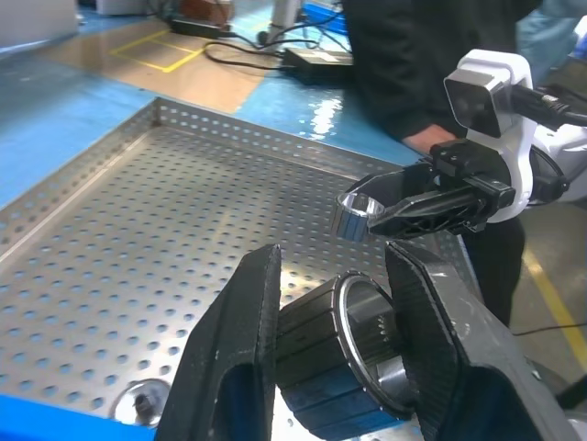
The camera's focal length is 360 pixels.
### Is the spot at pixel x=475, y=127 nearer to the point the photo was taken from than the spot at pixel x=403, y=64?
Yep

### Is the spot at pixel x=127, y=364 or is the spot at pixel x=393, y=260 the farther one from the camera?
The spot at pixel x=127, y=364

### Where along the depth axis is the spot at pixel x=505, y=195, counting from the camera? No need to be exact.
9 in

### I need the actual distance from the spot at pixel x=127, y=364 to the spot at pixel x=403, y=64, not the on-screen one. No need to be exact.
24 in

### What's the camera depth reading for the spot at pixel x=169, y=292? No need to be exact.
11 in

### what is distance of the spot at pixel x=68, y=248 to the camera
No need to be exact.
12 in

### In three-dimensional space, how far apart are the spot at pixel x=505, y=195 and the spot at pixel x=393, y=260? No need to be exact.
7 in

